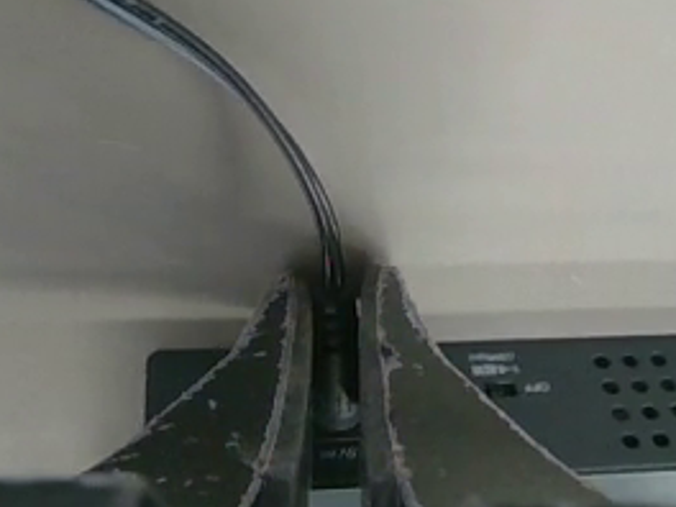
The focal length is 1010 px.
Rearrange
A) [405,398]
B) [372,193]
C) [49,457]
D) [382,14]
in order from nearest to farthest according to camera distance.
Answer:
[405,398]
[382,14]
[372,193]
[49,457]

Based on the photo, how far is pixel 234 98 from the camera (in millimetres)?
124

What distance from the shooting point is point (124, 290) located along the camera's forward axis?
0.147m

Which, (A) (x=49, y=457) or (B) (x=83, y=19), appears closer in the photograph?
(B) (x=83, y=19)

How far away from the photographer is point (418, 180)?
0.138m

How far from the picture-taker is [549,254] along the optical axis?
15.3 centimetres

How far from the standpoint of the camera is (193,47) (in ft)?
0.386

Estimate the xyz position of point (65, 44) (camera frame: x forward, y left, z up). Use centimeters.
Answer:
(11.5, 3.2, 2.4)

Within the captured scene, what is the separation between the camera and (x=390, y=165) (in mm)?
135

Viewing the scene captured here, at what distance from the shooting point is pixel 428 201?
14.1cm

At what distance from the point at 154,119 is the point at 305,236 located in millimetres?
30

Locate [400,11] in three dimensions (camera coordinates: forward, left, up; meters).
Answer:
(0.117, -0.007, 0.029)

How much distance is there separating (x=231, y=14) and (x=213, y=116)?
0.60 inches

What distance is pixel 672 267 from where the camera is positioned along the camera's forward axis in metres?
0.159

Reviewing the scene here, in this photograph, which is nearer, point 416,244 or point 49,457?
point 416,244

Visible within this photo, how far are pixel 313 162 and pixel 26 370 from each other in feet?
0.193

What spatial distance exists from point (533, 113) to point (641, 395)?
57 mm

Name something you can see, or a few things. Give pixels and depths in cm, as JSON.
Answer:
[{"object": "small black plug", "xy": [336, 344], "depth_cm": 11.3}]
